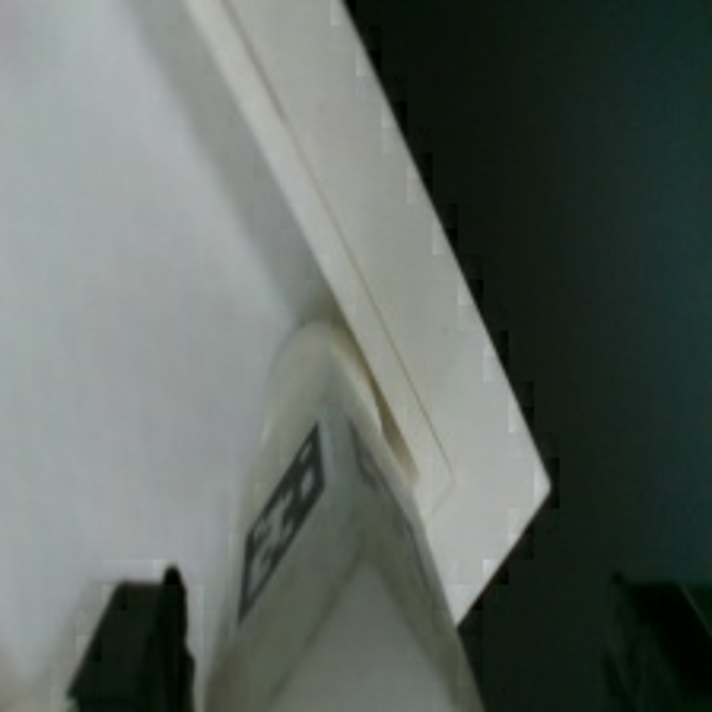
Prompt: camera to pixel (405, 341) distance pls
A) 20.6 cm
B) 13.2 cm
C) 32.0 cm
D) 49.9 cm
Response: B)

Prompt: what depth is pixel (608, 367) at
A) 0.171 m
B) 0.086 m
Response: A)

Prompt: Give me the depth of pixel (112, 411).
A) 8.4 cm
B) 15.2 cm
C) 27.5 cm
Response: B)

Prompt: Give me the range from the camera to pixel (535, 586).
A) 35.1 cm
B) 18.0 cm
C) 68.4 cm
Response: B)

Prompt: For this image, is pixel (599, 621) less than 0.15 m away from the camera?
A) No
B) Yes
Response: A)

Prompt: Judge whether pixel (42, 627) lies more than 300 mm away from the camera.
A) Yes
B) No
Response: B)

